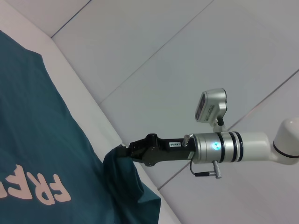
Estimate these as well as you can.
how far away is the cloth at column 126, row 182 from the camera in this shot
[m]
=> That's 0.537m.
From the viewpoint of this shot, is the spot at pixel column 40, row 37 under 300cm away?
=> Yes.
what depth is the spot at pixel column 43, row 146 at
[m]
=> I'd say 0.457m.
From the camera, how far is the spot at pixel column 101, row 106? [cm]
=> The camera is 103.6cm from the spot at pixel column 101, row 106.
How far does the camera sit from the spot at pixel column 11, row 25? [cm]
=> That's 82.4cm.
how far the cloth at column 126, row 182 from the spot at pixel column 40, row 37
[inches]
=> It comes to 28.5in.
